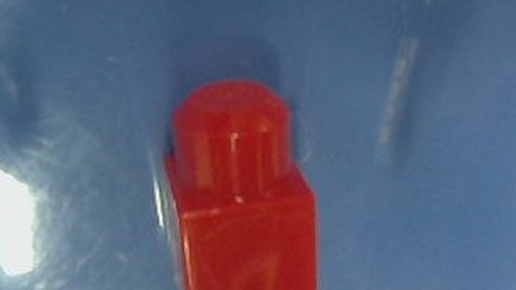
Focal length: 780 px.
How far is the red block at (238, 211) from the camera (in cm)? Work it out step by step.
Physical span: about 2.9 cm
Endpoints: (179, 220), (313, 201)
Span in the image = sqrt((313 - 179)^2 + (220 - 201)^2) = 135 px
Depth = focal length * physical span / span in the image = 780 * 2.9 / 135 = 16.8 cm
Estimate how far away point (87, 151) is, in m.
0.18
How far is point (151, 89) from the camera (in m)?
0.18
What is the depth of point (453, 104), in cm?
19.3
